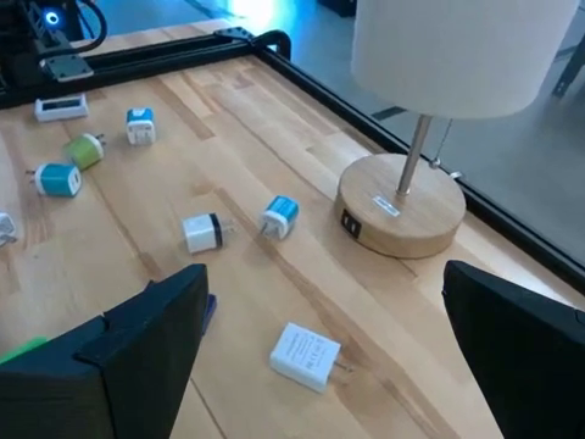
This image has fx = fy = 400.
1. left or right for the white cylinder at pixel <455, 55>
Right, no doubt.
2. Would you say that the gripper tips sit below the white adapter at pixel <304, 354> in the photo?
No.
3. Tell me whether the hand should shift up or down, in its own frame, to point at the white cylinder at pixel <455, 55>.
For pointing at the white cylinder at pixel <455, 55>, the required vertical shift in the gripper's own frame is up.
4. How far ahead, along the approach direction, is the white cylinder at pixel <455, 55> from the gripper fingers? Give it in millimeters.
The white cylinder at pixel <455, 55> is 187 mm ahead.
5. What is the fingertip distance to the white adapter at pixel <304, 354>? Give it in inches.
8.5 in.
